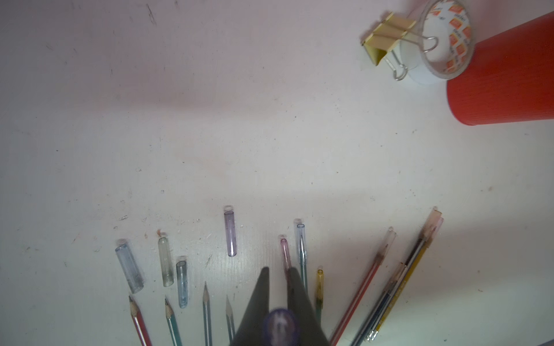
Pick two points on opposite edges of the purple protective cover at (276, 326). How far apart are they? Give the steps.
Real span ≈ 1.1 cm
Endpoints: (264, 326), (296, 326)
Span in the image = 296 - 264 = 32 px
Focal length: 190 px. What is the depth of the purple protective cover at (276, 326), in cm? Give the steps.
Distance from the camera = focal length · real span / span in the image = 190 · 1.1 / 32 = 6.5 cm
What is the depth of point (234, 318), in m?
0.23
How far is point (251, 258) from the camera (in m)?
0.23
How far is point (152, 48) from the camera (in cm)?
18.3
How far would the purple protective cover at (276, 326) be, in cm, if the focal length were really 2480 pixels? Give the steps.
Distance from the camera = focal length · real span / span in the image = 2480 · 1.1 / 32 = 85.2 cm
